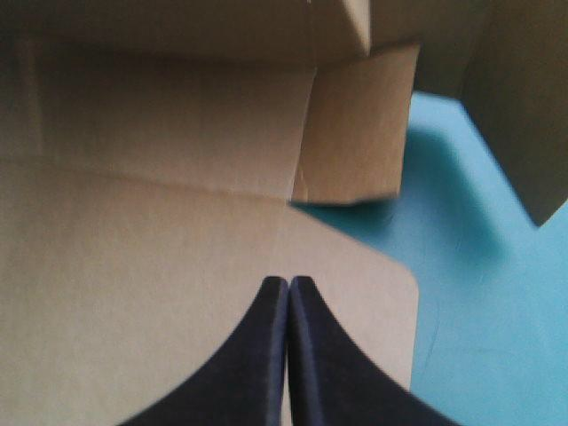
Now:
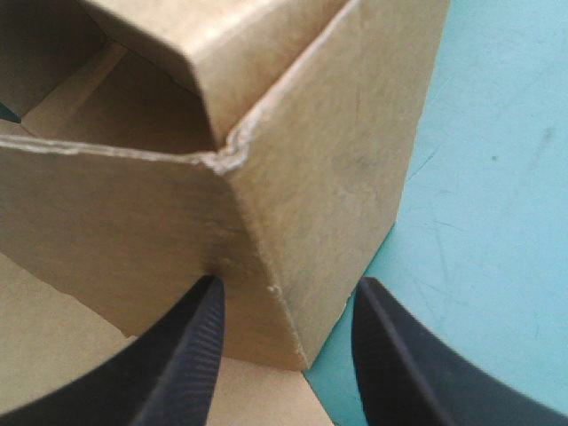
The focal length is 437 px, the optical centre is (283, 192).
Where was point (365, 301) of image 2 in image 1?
on the gripper
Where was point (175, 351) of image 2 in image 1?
on the gripper
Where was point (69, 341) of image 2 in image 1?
[116, 283]
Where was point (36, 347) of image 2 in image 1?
[90, 300]
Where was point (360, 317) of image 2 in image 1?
on the gripper
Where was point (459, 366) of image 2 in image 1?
on the gripper
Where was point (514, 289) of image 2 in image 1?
[420, 115]
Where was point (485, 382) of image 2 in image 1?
on the gripper
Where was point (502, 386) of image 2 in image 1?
on the gripper
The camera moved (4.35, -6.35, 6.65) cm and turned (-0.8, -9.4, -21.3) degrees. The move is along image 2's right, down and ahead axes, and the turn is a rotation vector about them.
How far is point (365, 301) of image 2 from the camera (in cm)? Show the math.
Match in image 1: it moves with the camera, so can't triangulate
Depth by eye ≈ 10.4 cm
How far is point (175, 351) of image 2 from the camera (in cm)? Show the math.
Match in image 1: it moves with the camera, so can't triangulate
Depth by eye ≈ 8.1 cm
